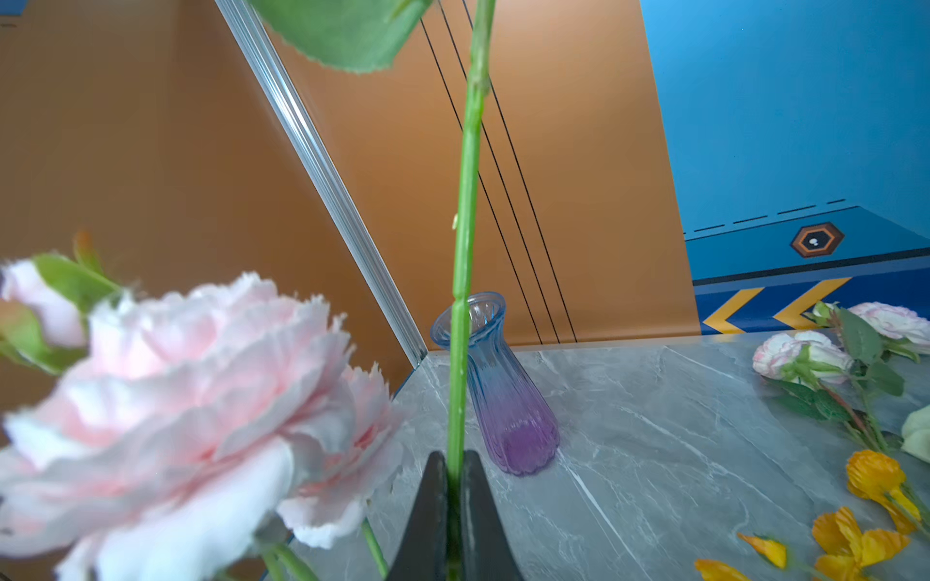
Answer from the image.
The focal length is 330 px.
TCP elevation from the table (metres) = 0.317
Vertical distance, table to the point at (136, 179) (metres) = 0.544
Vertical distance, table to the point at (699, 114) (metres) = 0.300
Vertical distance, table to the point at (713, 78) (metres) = 0.333
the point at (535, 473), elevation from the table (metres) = 0.000
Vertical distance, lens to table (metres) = 0.391
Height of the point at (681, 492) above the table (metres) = 0.000
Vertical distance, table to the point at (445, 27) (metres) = 0.545
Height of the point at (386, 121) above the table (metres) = 0.483
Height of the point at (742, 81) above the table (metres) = 0.317
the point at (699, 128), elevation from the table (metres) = 0.284
